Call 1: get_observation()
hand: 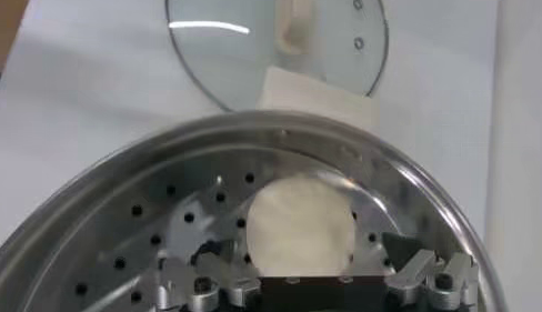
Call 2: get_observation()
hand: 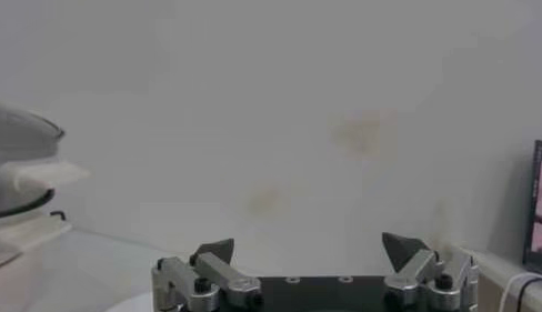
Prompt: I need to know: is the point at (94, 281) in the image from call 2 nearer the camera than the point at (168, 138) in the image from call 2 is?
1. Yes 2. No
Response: 1

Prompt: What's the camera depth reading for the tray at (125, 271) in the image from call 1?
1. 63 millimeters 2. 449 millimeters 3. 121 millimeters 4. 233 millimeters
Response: 4

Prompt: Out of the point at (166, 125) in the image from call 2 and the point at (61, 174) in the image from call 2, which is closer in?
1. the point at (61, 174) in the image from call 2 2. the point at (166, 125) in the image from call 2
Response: 1

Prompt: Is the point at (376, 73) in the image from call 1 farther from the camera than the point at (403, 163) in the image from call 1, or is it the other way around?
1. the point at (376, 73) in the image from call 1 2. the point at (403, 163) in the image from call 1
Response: 1

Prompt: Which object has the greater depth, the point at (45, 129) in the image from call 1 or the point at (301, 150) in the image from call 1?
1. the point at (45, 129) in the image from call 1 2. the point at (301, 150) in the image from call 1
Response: 1

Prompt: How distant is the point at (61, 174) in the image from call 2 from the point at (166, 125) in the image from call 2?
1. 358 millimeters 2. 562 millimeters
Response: 1

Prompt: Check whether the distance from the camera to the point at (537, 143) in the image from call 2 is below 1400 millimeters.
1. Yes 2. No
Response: 1

